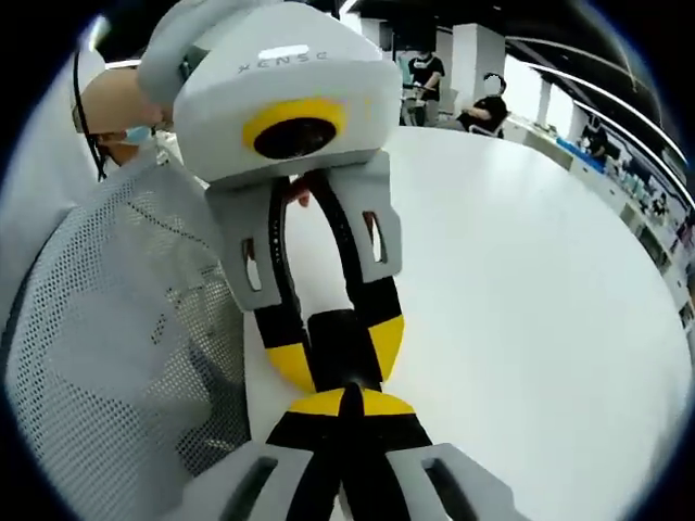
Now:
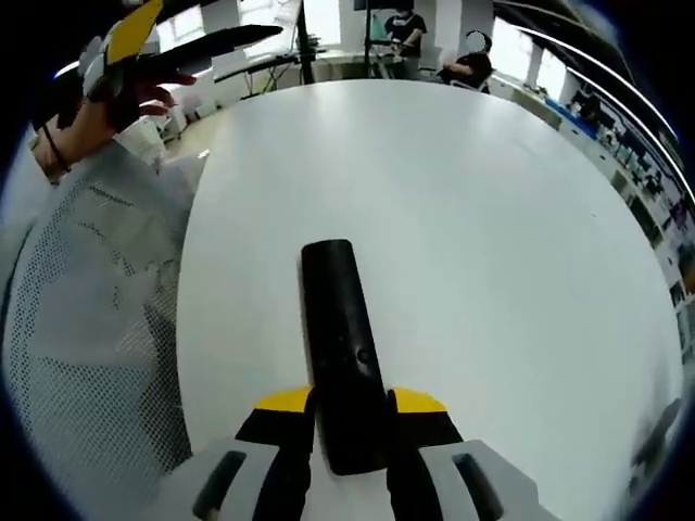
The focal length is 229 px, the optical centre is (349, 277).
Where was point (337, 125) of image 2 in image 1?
hidden
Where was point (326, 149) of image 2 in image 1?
hidden
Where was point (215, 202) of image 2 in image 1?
hidden
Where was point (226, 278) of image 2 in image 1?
hidden
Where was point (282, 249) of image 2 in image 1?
hidden
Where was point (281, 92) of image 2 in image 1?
hidden
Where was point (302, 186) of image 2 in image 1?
hidden
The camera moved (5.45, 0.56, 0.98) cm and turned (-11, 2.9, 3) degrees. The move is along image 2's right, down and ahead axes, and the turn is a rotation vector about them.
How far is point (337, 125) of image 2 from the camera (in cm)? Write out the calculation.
Match in image 1: hidden, so can't triangulate
Depth: about 29.8 cm
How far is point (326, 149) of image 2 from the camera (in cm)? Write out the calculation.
Match in image 1: hidden, so can't triangulate
Depth: about 25.7 cm
